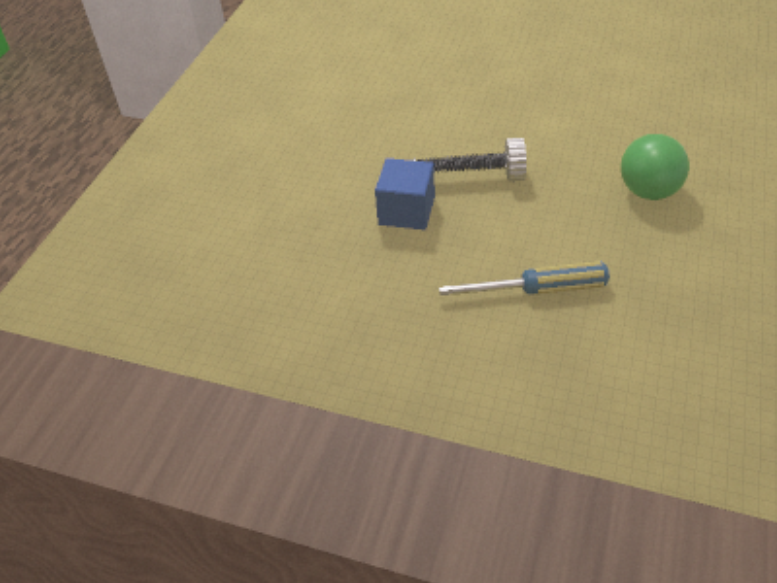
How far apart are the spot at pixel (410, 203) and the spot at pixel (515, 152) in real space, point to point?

10.8 cm.

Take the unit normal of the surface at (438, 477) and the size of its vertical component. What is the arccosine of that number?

0°.

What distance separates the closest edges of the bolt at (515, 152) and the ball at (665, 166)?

8.0 cm.

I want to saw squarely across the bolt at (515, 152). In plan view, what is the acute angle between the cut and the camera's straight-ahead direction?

2°.

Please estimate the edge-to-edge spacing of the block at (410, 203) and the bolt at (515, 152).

1.1 cm.

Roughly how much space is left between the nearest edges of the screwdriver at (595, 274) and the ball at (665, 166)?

8.6 cm.

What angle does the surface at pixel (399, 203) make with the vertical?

1°.

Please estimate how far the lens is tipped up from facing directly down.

41°.

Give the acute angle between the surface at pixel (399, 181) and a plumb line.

89°.

